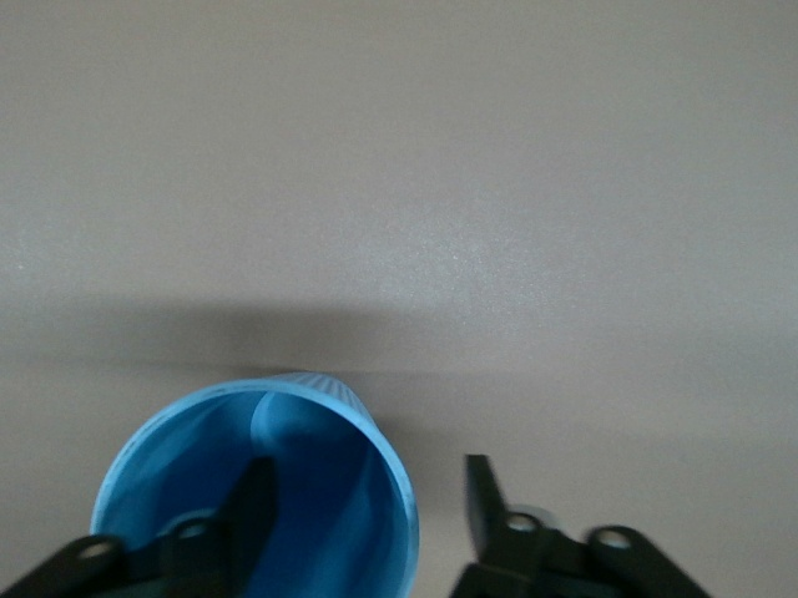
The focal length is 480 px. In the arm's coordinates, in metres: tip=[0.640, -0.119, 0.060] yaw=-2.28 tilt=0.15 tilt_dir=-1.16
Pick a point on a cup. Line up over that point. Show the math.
Cup: pixel (338, 455)
Spot straight below the gripper: (369, 436)
Error right in the image ~ -0.014 m
Error up in the image ~ -0.010 m
Image right, in the arm's axes = (cos(yaw), sin(yaw)) = (cos(-2.28), sin(-2.28)) = (-0.651, -0.759)
Image up, in the arm's axes = (-sin(yaw), cos(yaw)) = (0.759, -0.651)
Move = error right * image right + error up * image up = -0.014 * (-0.651, -0.759) + (-0.010) * (0.759, -0.651) = (0.002, 0.017) m
Goal = tip + move = (0.640, -0.119) + (0.002, 0.017) = (0.642, -0.102) m
Length of the move = sqrt(0.002**2 + 0.017**2) = 0.017 m
Lined up already (within 0.02 m)? 0.017 < 0.02, so yes
